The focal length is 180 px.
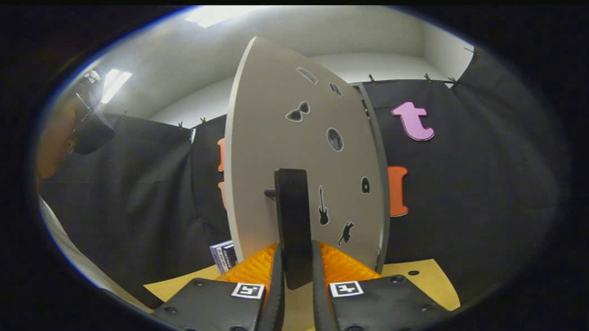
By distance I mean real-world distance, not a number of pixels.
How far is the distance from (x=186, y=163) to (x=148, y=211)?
0.567 metres

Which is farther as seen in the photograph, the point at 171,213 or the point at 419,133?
the point at 171,213

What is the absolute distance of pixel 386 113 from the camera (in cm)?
81.1

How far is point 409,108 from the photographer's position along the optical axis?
0.756 metres

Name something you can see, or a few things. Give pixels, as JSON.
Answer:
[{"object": "grey sticker-covered cabinet door", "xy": [282, 141]}]

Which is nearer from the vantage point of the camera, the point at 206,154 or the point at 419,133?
the point at 419,133

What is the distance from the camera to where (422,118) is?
0.727 meters

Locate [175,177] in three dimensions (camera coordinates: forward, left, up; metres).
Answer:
(1.196, 0.922, -0.082)

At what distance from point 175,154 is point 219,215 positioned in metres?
0.679

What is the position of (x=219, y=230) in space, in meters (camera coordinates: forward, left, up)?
(1.156, 0.552, -0.528)

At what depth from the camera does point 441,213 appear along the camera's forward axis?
0.635 meters

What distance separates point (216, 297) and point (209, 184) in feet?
4.378

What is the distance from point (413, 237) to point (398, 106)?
76.7 cm

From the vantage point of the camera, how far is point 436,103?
27.53 inches

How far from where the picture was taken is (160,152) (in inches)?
44.09

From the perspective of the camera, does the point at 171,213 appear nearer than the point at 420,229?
No

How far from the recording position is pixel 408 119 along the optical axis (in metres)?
0.754

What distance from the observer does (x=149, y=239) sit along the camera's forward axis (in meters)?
0.836
